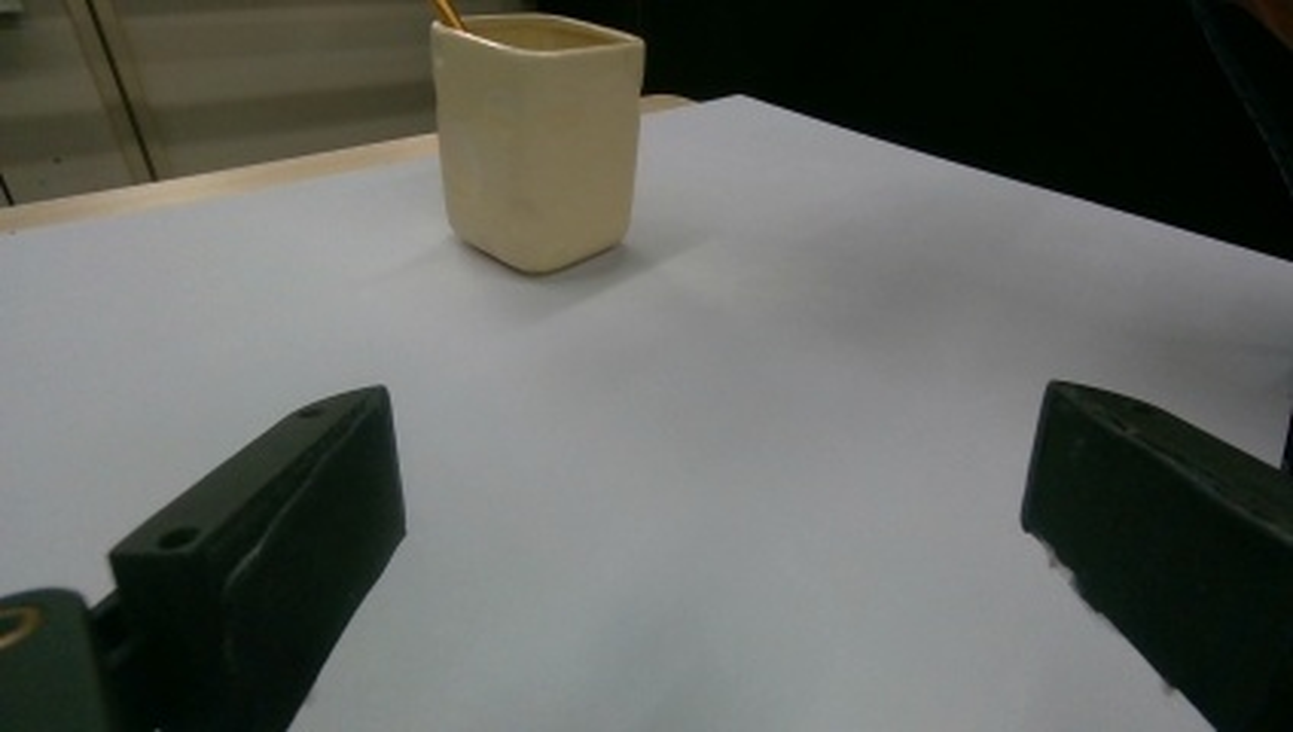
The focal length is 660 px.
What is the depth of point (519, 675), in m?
0.175
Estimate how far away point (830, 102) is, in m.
1.029
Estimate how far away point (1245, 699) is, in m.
0.060
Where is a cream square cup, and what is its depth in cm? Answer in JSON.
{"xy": [535, 74], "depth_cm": 28.2}
